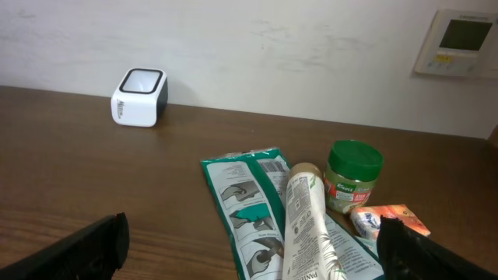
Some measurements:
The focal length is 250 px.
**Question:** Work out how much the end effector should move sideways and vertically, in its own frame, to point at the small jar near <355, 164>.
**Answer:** right by 130 mm / down by 84 mm

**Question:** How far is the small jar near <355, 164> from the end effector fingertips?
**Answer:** 248 mm

